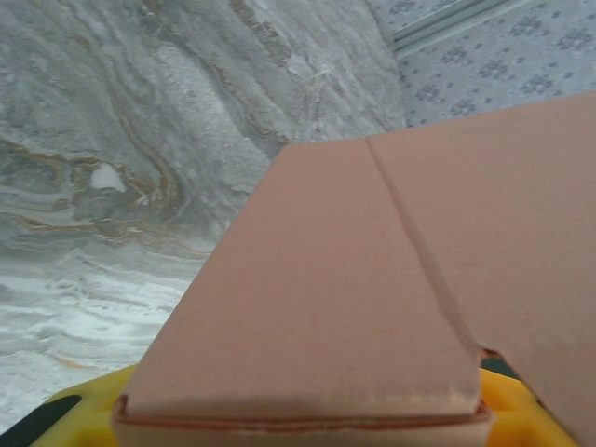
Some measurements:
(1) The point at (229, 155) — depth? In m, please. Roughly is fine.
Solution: 0.33 m
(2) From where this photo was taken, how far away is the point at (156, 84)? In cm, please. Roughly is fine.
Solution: 28 cm
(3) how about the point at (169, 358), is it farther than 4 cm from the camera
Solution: Yes
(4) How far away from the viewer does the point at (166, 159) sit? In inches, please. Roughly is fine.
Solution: 11 in
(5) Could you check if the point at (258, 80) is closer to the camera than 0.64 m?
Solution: Yes
